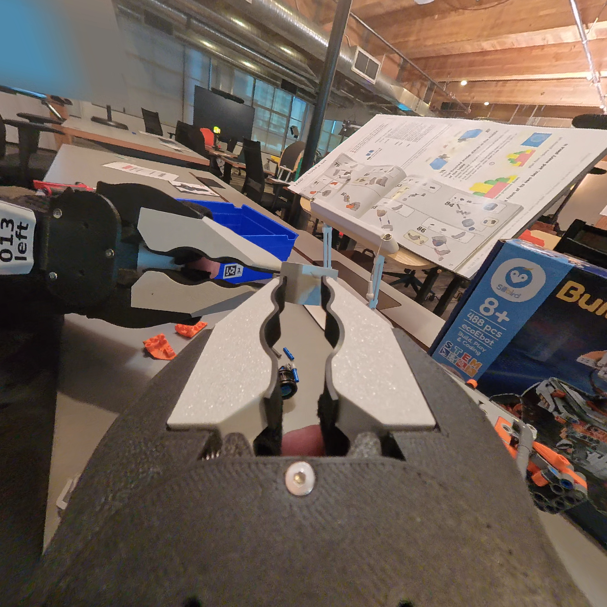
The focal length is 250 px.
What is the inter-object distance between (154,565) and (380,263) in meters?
0.436

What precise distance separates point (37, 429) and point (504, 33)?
5.593 meters

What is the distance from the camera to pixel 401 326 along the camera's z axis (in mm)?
526

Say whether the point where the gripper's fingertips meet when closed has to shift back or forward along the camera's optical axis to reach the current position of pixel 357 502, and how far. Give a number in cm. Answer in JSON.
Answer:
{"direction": "back", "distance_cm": 10.6}

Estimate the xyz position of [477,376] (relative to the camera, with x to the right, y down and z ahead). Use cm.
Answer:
(21.3, 8.9, 31.2)

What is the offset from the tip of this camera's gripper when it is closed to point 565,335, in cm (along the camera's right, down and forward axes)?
(25.1, 4.6, 9.2)

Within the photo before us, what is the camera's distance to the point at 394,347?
8.6 cm

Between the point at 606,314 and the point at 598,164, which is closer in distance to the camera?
the point at 606,314

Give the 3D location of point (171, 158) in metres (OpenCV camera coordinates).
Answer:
(-0.914, -1.002, 1.763)

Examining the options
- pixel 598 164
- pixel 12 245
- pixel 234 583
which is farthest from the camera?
pixel 598 164

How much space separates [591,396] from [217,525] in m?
0.344

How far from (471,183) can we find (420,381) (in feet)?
1.400

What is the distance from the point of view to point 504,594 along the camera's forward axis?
3.7 cm

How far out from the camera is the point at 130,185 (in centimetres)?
15.9

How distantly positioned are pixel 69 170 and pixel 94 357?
1036 mm

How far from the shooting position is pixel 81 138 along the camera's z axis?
144.1 centimetres

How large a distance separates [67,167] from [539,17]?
5.220 metres

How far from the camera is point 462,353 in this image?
0.323 meters

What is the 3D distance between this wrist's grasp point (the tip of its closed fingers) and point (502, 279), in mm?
251

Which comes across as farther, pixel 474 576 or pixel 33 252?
pixel 33 252

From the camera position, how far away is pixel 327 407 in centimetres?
28.8

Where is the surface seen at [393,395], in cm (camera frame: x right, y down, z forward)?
(2.5, 2.5, 7.0)

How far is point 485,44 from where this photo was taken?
385.1 centimetres

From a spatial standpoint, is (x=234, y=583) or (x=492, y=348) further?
(x=492, y=348)

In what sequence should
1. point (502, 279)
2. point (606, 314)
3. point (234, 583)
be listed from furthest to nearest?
1. point (502, 279)
2. point (606, 314)
3. point (234, 583)

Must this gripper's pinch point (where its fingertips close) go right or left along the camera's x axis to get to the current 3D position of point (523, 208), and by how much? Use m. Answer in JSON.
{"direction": "right", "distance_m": 0.278}

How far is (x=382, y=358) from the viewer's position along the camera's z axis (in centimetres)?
8.2
